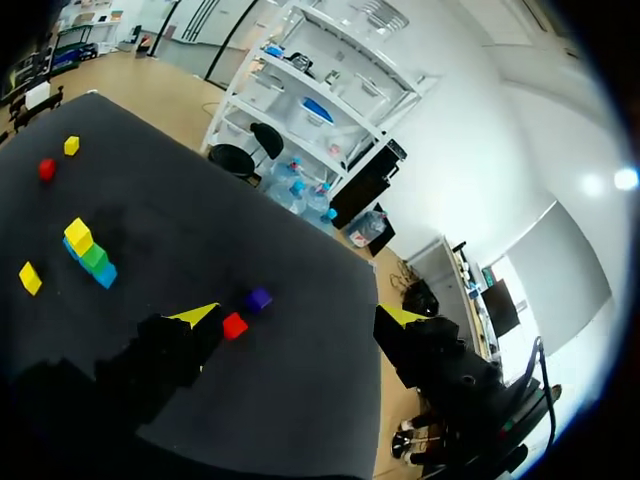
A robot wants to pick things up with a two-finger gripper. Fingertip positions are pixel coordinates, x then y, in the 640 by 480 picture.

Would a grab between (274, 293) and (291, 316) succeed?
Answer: No

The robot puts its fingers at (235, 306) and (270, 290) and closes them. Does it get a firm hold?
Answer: Yes

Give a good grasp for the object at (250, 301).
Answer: [[245, 289], [264, 313]]

